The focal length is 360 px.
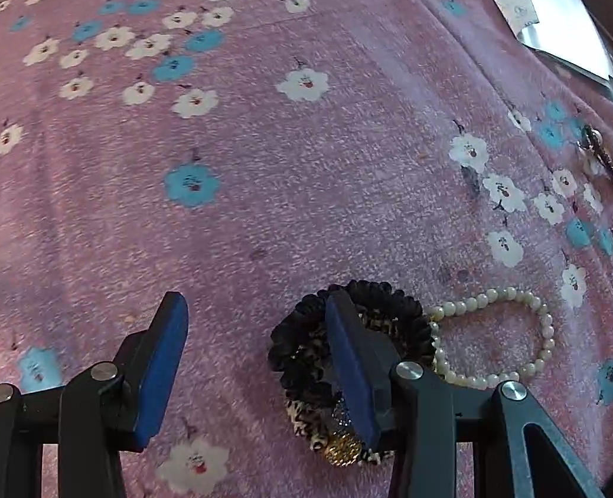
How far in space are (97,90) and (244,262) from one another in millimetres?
124

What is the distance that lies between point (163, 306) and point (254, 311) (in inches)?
1.46

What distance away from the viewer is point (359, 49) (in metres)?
0.181

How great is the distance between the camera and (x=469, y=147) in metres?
0.168

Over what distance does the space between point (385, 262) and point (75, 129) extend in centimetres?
16.0

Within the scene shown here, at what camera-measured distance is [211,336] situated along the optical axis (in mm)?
128

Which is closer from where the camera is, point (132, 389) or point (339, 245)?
point (132, 389)

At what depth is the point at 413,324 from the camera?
125 millimetres

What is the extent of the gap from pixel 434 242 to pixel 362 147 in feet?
0.176

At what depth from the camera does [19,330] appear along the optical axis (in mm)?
116

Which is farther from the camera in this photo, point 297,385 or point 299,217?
point 299,217

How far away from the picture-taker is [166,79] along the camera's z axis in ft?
0.531

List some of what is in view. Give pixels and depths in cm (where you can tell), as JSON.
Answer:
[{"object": "white pearl bracelet", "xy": [544, 333]}, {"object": "pink flowered cloth", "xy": [202, 144], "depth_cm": 15.2}, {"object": "gold charm", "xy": [344, 451], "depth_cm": 11.5}]

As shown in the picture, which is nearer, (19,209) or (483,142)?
(19,209)

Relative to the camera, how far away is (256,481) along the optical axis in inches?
4.47

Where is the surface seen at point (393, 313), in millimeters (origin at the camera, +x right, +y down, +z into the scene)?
(32, 23, 127)

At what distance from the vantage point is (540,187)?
167mm

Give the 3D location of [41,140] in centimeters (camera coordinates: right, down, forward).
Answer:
(-13.4, -5.3, 14.3)
